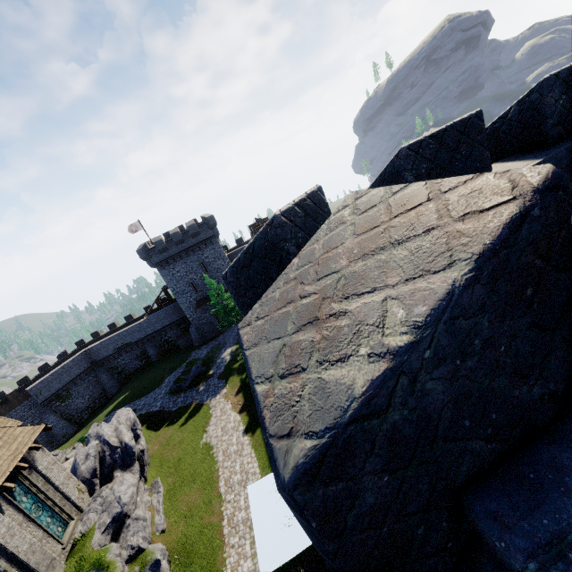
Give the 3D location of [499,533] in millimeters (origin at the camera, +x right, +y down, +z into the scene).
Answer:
(712, 826, 956)

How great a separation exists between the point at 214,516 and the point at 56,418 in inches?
1398

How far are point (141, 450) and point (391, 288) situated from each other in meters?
28.1

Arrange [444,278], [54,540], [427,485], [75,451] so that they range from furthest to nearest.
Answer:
[75,451] > [54,540] > [427,485] > [444,278]

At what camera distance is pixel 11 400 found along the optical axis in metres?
37.8

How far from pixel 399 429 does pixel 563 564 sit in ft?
1.87

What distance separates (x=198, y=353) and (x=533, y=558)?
44.7 metres

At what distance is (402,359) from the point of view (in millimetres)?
871

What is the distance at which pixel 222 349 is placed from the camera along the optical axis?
4028cm

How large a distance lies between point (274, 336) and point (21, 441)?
23245 millimetres

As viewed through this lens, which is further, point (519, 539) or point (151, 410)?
point (151, 410)

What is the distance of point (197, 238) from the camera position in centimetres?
4197

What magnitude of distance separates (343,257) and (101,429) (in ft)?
91.1

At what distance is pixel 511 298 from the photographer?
913 mm

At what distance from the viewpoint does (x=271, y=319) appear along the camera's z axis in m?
1.72

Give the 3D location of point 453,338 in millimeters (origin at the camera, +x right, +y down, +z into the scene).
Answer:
(521, 163, 889)

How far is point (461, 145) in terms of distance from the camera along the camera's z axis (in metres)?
3.93

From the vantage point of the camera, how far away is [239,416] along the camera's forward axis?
2669 centimetres

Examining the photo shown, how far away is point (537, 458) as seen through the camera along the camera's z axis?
1.07 m

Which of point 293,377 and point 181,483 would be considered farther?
point 181,483

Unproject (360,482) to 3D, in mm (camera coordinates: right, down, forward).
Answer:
(244, 641, 934)

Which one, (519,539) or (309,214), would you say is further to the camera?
(309,214)

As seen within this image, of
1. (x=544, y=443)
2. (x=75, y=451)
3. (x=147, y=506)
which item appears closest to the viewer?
(x=544, y=443)
